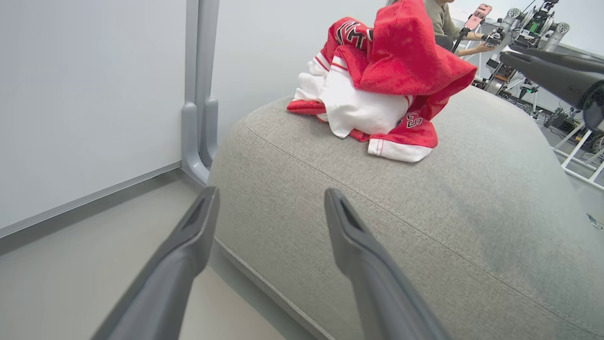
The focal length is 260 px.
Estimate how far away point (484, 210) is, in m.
0.299
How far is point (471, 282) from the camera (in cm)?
26.5
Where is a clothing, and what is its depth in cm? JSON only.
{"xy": [382, 80], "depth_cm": 32.1}
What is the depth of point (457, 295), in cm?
26.9
